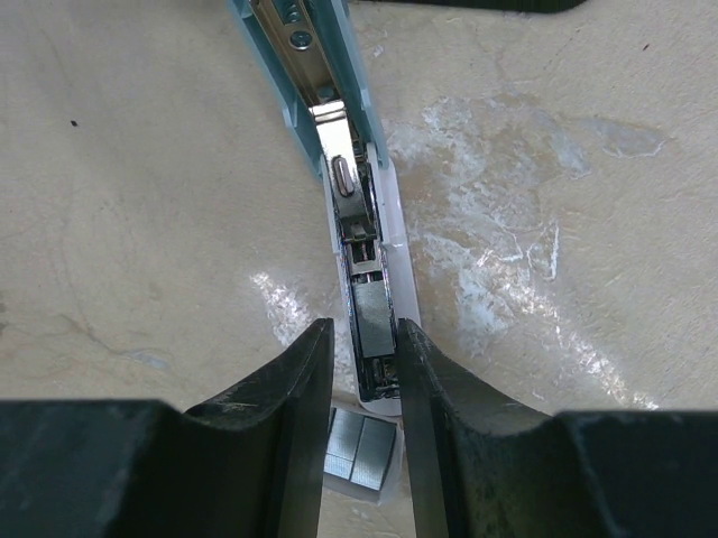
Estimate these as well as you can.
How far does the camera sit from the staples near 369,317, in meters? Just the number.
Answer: 0.157
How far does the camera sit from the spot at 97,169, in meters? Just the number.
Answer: 0.217
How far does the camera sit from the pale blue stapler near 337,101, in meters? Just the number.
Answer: 0.136
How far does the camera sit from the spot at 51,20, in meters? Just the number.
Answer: 0.230
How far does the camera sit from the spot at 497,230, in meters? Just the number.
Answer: 0.176
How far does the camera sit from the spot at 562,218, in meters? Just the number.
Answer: 0.171
